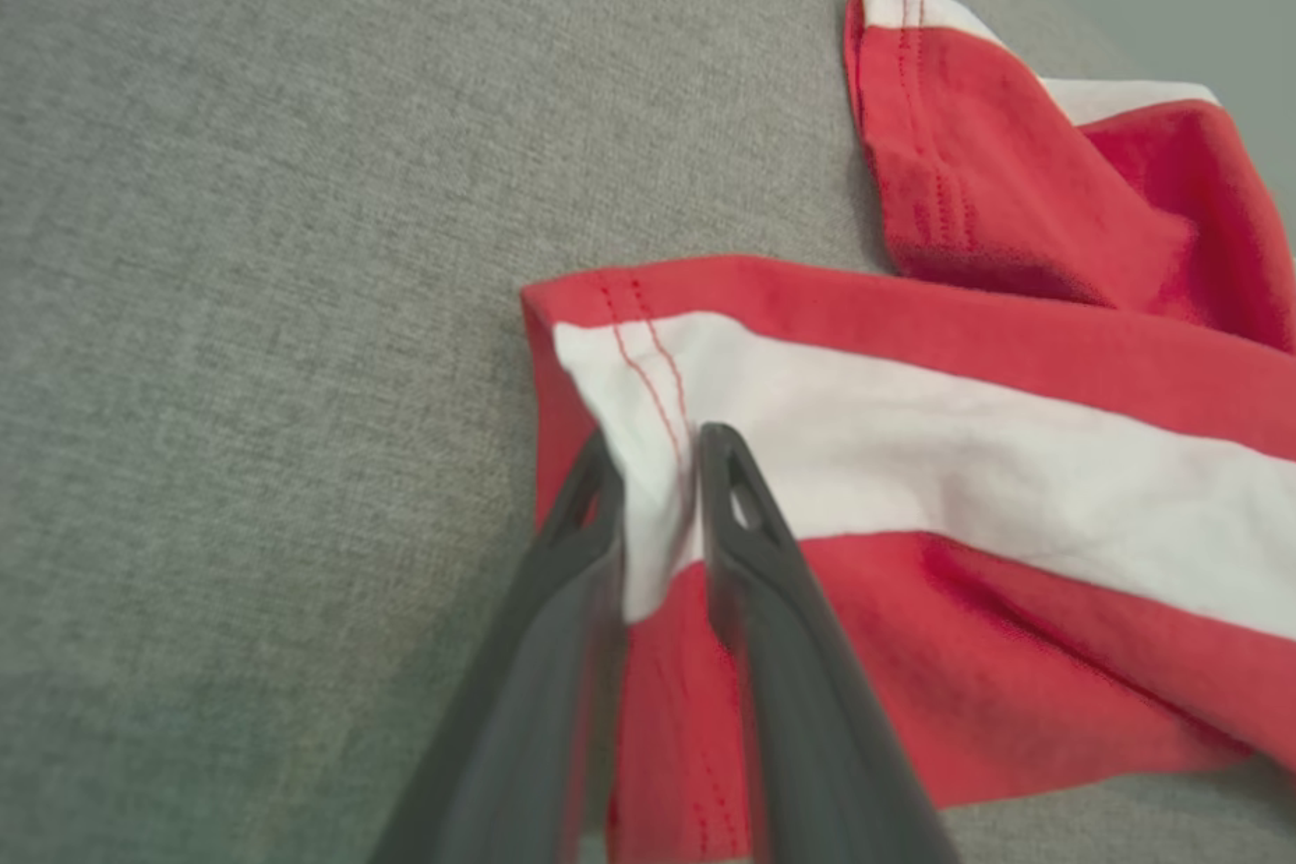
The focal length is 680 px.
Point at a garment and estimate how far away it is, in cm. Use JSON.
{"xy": [1175, 564], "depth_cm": 13.9}
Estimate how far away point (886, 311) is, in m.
0.138
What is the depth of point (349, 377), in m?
0.103
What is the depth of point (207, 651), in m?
0.086
